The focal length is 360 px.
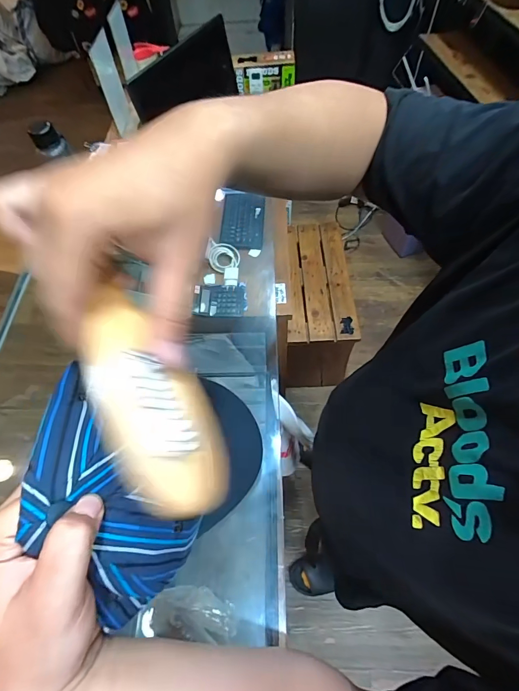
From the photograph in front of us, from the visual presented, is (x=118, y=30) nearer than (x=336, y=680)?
No

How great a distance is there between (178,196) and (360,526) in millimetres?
396

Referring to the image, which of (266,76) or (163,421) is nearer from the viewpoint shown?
(163,421)

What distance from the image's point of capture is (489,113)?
29.2 cm

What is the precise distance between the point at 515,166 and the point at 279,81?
1.38 meters

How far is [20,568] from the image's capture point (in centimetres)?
20.3

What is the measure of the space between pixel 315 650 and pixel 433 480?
53.97 inches

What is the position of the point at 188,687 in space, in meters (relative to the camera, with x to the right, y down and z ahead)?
(-0.048, 0.229, 0.239)

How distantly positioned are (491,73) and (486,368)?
1.60 m

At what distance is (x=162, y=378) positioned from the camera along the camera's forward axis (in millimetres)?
207

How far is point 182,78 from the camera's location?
1.25 meters

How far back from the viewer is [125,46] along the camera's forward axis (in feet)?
3.98

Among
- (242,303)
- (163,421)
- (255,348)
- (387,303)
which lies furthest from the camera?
(387,303)

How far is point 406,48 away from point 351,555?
8.898ft

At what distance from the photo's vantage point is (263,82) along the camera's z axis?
1343mm

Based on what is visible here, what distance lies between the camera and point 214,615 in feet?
1.72

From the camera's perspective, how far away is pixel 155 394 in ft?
0.65

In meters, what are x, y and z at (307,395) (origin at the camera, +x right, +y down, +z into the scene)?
(0.237, 0.246, 1.750)

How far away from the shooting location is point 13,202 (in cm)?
22.0

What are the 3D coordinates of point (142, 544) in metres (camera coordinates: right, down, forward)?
(-0.077, 0.131, 0.235)

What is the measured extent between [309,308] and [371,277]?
0.95 meters

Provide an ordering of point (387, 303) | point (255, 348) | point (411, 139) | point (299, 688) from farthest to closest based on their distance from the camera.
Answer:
point (387, 303) → point (255, 348) → point (411, 139) → point (299, 688)

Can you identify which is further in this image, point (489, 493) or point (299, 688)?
point (299, 688)
